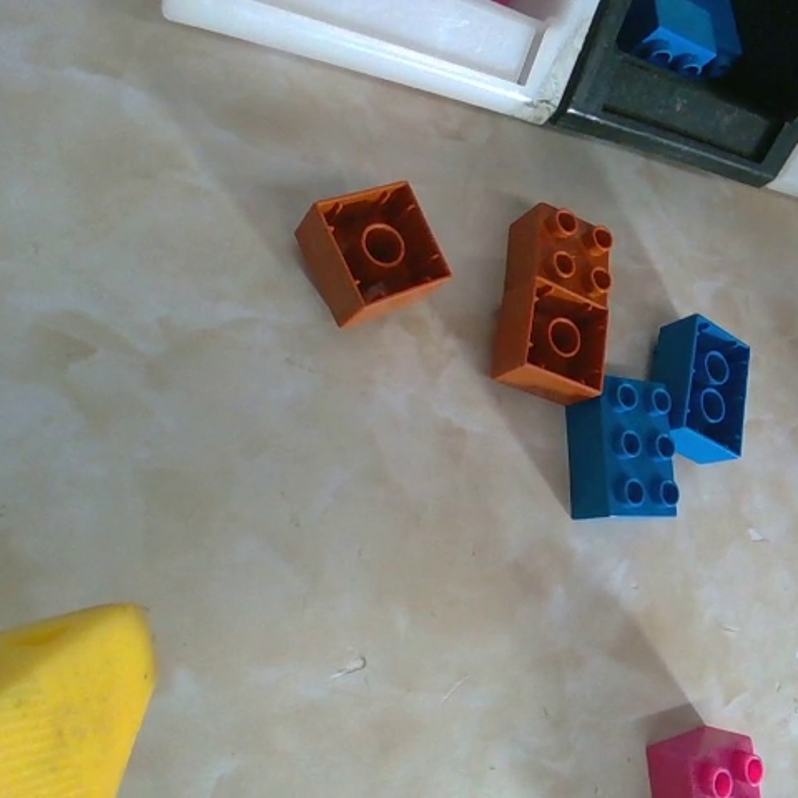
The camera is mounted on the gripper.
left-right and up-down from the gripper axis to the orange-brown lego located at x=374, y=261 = left 0.029m, then up 0.028m
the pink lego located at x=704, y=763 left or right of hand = right
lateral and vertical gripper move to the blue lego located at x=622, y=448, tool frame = right 0.047m, then down 0.034m
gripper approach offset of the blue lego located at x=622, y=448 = 0.116m
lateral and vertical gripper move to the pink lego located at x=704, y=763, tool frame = right 0.073m, then down 0.124m
